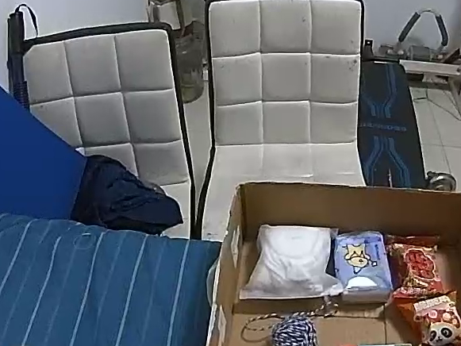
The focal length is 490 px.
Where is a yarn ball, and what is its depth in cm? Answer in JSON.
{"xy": [294, 338], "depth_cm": 53.1}
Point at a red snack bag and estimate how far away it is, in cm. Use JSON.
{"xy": [417, 259], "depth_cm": 61.6}
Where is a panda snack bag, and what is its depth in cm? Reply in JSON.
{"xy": [436, 323], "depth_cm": 53.3}
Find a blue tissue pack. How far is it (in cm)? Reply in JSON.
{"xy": [362, 263], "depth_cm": 62.3}
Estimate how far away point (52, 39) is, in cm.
101.5
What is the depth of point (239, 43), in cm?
115.0
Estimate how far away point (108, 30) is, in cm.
102.7
